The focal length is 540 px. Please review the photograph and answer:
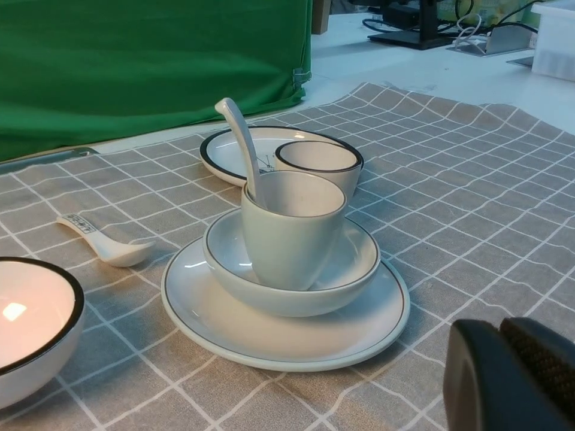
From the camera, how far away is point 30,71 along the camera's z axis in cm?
59.0

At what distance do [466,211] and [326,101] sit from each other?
417mm

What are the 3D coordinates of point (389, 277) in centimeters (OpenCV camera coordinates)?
(8.0, 4.9, 42.3)

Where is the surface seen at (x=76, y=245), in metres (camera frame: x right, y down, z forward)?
(-0.179, 0.025, 0.458)

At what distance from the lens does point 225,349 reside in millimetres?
328

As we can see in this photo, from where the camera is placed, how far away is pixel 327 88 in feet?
3.310

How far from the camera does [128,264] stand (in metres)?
0.422

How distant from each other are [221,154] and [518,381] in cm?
57.4

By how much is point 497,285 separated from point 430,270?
56mm

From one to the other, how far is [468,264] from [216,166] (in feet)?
0.895

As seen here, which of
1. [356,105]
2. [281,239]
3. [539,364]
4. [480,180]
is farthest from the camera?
[356,105]

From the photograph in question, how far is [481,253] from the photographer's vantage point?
508 mm

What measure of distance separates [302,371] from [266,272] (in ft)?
0.269

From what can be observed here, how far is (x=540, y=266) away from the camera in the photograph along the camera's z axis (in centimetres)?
49.4

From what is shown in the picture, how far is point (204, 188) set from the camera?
0.580 metres

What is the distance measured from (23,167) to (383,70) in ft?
2.880

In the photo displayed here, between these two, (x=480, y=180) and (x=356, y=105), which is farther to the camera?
(x=356, y=105)

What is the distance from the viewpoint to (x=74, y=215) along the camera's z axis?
0.489 m

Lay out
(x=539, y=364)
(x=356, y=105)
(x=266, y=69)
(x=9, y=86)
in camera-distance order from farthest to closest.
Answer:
1. (x=356, y=105)
2. (x=266, y=69)
3. (x=9, y=86)
4. (x=539, y=364)

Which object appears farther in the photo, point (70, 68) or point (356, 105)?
point (356, 105)

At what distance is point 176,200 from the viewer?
0.551 meters

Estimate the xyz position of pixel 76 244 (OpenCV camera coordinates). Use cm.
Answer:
(-17.8, 2.5, 45.8)

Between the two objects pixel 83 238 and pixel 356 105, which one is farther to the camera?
pixel 356 105
